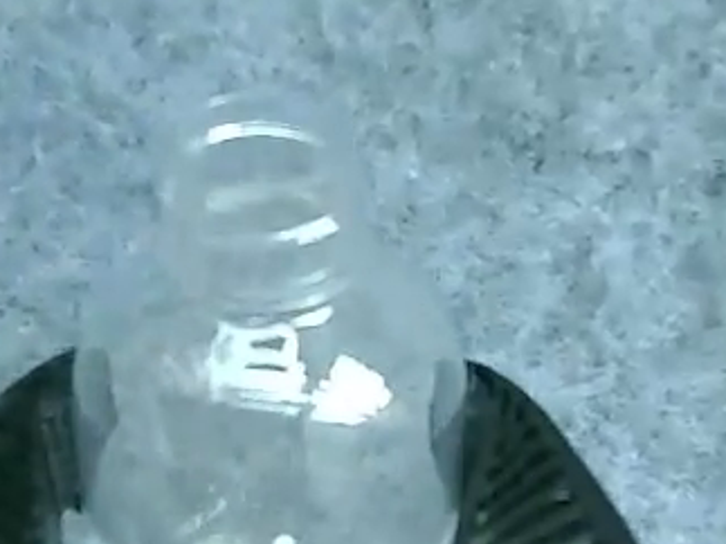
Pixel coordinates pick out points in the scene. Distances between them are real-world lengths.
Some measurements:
1. Estimate the distance that separates pixel (601, 416) and pixel (275, 183). Don't use digits.
Seven centimetres
2. Guess how far pixel (12, 279) is from the lens. Don't use digits.
Fifteen centimetres
3. How far away does pixel (558, 187) sit from the point where this was shot? Don't use digits.
Fifteen centimetres
4. What's the distance to pixel (468, 264) from the camera position? Don't use digits.
Sixteen centimetres
5. What is the depth separation between pixel (275, 183) and pixel (601, 416), the farther of the two? Don't use digits.
Three centimetres
6. Give me the range from the camera to pixel (12, 95). Don't use digits.
Fourteen centimetres
7. camera to pixel (315, 194) distance pls
Don't use digits.
Fourteen centimetres
8. Can you estimate how far pixel (12, 95) is from pixel (558, 187)? Don't use digits.
Eight centimetres
